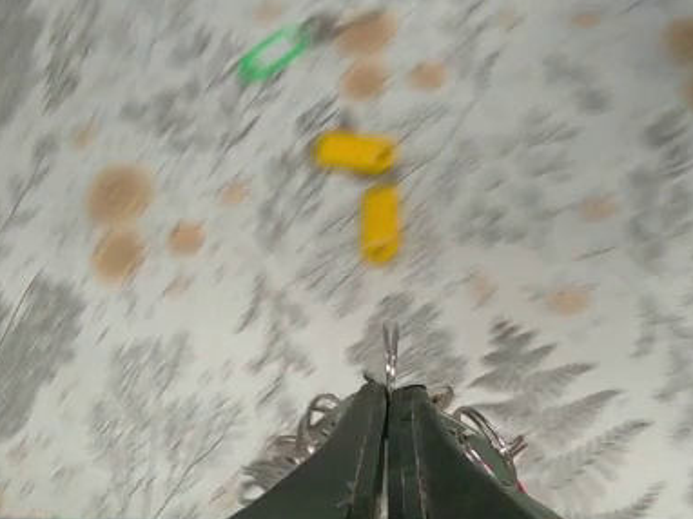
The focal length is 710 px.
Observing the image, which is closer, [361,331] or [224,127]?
[361,331]

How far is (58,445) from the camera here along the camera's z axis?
14.00 inches

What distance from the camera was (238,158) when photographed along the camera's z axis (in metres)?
0.42

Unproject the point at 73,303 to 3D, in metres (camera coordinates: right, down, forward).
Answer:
(-0.147, 0.025, 0.393)

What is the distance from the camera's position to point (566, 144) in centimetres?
39.9

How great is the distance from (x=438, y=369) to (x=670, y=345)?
0.12m

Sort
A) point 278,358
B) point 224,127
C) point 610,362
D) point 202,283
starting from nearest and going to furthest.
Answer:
point 610,362 → point 278,358 → point 202,283 → point 224,127

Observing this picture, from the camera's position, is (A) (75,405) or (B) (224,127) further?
(B) (224,127)

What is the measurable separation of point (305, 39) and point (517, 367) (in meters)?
0.25

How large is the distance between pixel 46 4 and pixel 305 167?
23.7 centimetres

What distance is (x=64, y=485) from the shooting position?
0.35m

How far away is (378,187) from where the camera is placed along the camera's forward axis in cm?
39.9

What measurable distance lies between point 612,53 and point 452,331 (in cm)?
20.6

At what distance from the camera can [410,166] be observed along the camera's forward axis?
40.5 cm

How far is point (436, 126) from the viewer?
1.366 ft

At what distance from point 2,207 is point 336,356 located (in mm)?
224

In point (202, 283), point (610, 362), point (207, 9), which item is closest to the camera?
point (610, 362)

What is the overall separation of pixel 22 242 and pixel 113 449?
0.14 meters

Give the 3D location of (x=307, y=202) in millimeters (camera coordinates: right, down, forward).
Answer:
(-21, -32, 403)

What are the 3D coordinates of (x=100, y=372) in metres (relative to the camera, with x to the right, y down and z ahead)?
(-0.127, 0.059, 0.372)

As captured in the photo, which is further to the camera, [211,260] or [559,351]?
[211,260]

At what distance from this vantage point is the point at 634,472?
0.31 m

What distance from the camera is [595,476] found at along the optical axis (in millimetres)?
311
